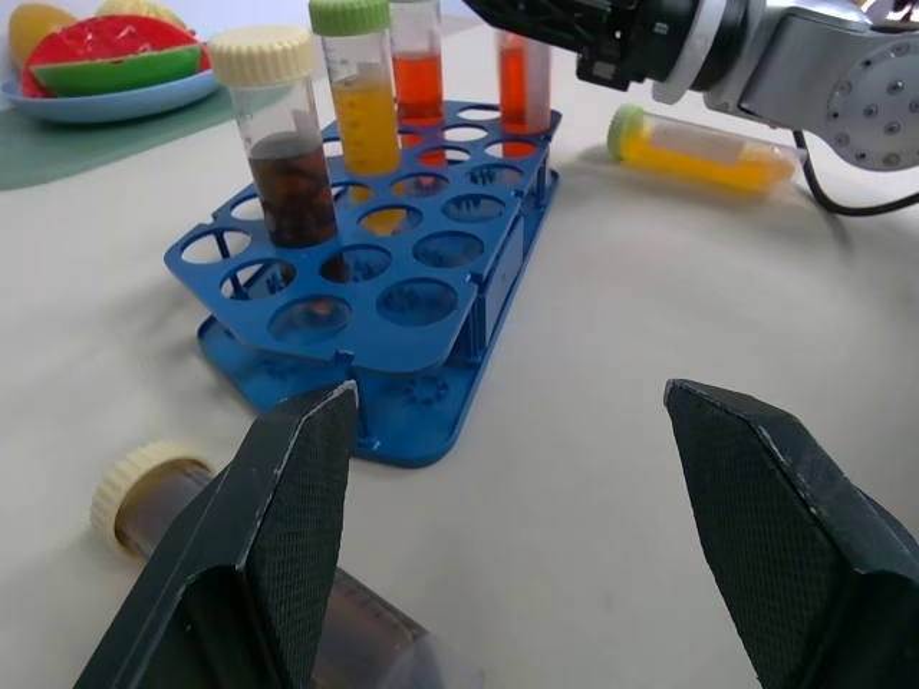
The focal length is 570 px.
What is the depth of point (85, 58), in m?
0.486
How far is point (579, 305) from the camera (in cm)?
26.2
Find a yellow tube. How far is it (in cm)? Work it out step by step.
Pixel: (702, 151)
Edge pixels: (609, 132), (789, 178)
Apparent span = sqrt((789 - 609)^2 + (178 - 132)^2) = 186 px
True span ≈ 11.3 cm
Distance = focal length * true span / apparent span = 570 * 11.3 / 186 = 34.6 cm
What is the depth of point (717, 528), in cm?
8.7
